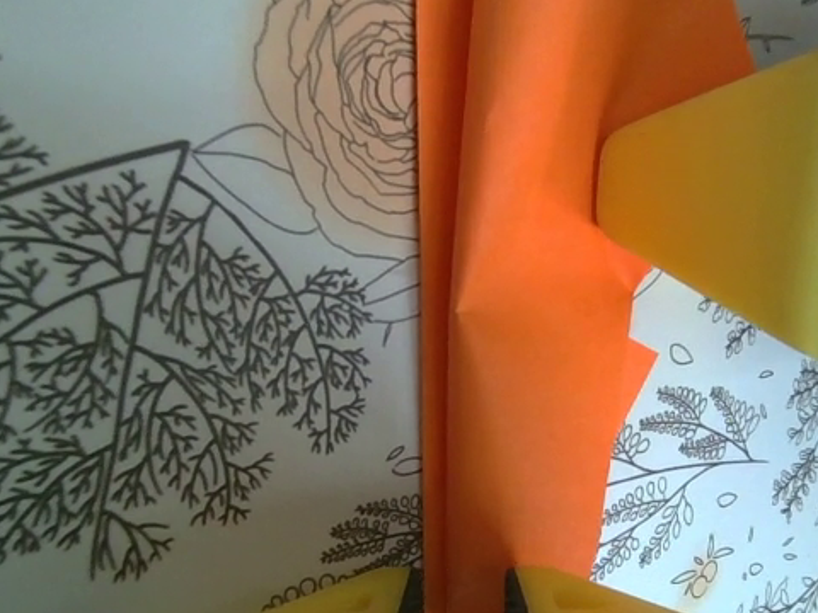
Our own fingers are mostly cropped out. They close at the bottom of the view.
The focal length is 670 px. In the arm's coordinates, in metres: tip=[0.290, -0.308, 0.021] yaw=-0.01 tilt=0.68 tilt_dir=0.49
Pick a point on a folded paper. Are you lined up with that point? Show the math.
Folded paper: pixel (524, 283)
Spot straight below the gripper: (450, 584)
Gap right in the picture ≈ 0.010 m
Gap up in the picture ≈ 0.043 m
Picture right, in the arm's axes = (cos(yaw), sin(yaw)) = (cos(-0.01), sin(-0.01)) = (1.000, -0.010)
Picture up, in the arm's axes = (-sin(yaw), cos(yaw)) = (0.010, 1.000)
Move = gap right · picture right + gap up · picture up = 0.010 · (1.000, -0.010) + 0.043 · (0.010, 1.000) = (0.010, 0.043) m
Goal = tip + move = (0.290, -0.308) + (0.010, 0.043) = (0.300, -0.265) m
Distance to move = √(0.010² + 0.043²) = 0.044 m
Lined up (within 0.02 m)? 0.044 ≥ 0.02, so no
